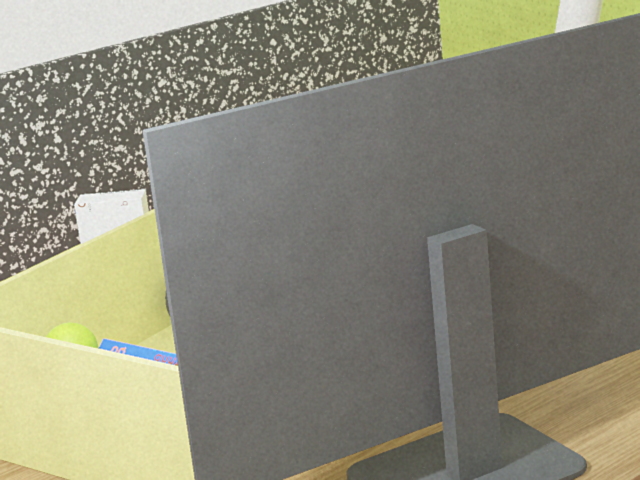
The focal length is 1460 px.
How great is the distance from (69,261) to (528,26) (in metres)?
3.794

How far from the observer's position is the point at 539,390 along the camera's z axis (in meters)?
1.741

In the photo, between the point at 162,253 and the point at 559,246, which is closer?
the point at 162,253

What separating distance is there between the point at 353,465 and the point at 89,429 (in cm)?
29.1

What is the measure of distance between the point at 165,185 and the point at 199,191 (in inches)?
1.36

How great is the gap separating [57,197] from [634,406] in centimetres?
110.7

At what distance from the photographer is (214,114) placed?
131.4cm

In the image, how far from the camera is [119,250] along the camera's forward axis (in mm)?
1937

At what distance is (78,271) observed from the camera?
1.879 metres

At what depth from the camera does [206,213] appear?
4.373 ft

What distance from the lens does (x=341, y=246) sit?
1.415m

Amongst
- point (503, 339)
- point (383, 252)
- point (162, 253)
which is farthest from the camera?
point (503, 339)

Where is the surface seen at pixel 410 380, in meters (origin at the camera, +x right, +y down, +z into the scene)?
(0.093, 0.144, 1.497)

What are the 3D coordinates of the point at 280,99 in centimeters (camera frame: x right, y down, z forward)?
(-3.6, -12.9, 134.2)

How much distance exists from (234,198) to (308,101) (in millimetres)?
114

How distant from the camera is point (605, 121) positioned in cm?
154.1

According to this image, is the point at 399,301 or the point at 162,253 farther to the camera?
the point at 399,301

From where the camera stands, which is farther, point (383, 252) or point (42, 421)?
point (42, 421)

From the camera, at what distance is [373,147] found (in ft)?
4.609

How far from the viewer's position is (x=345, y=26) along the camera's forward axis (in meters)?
2.743

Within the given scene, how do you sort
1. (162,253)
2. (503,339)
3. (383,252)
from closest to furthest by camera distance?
(162,253) < (383,252) < (503,339)

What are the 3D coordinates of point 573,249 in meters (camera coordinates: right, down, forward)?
(0.272, 0.010, 1.563)

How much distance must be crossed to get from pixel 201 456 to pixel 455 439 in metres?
0.281
